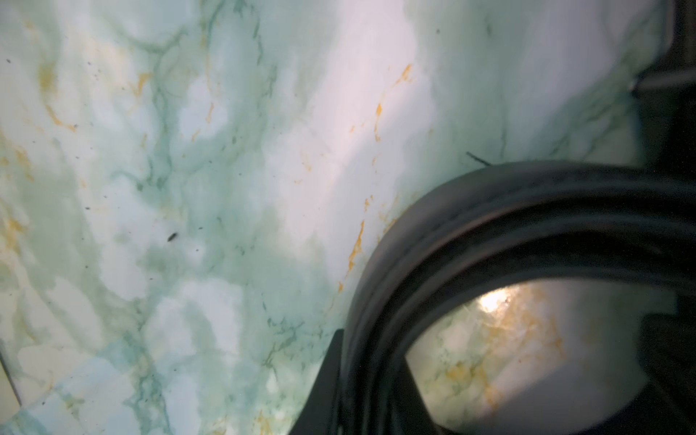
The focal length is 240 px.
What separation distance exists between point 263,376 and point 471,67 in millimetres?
134

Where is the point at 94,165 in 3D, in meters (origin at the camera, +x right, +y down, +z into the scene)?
(-0.100, -0.014, 0.091)

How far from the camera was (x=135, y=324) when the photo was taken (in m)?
0.112

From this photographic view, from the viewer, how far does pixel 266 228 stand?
3.42 inches

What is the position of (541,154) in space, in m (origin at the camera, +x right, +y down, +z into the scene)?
(0.049, -0.013, 0.066)

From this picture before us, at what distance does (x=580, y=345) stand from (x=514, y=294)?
2.7 cm

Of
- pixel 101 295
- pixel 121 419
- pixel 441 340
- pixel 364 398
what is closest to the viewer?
pixel 364 398

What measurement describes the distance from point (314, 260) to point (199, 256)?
1.86 inches

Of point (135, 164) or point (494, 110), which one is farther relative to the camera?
point (135, 164)

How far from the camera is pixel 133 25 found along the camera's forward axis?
0.075 m

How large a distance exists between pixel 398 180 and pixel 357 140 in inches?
0.66

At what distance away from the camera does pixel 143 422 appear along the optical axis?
13.2cm

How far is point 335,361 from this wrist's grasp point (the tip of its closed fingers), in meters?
0.030

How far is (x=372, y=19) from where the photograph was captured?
65mm

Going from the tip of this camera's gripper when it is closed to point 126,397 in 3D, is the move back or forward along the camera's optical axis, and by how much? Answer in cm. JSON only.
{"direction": "forward", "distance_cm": 3.3}

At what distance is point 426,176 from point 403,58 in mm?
31

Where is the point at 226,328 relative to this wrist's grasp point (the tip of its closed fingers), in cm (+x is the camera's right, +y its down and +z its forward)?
(-5.7, -0.1, 0.8)

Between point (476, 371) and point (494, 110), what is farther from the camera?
point (476, 371)

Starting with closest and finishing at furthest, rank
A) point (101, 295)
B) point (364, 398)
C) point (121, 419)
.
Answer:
1. point (364, 398)
2. point (101, 295)
3. point (121, 419)

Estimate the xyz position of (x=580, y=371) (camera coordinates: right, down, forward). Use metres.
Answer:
(0.072, 0.052, 0.080)

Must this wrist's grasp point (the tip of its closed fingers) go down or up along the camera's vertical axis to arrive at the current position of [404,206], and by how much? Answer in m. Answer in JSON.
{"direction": "up", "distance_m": 0.050}

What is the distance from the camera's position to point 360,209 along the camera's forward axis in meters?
0.079

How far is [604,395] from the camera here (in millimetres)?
81

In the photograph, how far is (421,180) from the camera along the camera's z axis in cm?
7.4

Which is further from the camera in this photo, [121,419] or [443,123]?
[121,419]

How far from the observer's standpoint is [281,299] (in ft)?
0.309

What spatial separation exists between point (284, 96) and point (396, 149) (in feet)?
0.121
